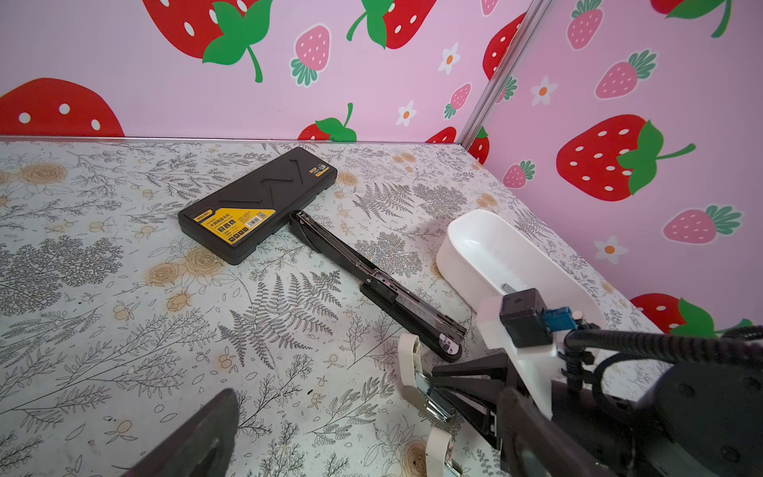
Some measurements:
Q: Is the straight-line distance between the gripper's fingertips and the black case at (x=282, y=186) at most 27 centimeters? (Y/N)
A: N
Q: Determine whether the gripper lies to the right or left of the yellow label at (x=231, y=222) in image coordinates.
A: right
